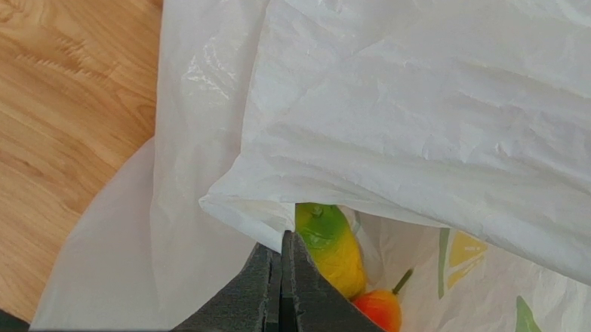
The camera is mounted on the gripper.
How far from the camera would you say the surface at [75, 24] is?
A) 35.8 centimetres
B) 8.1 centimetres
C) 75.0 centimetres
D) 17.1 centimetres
A)

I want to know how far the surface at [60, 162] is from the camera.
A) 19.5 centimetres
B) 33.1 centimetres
B)

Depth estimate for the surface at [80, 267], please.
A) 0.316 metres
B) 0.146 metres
A)

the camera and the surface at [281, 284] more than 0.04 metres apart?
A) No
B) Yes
B)

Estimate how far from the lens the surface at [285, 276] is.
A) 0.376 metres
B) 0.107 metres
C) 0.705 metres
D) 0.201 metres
B)

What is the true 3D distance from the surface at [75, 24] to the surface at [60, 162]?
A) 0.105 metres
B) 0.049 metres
A)

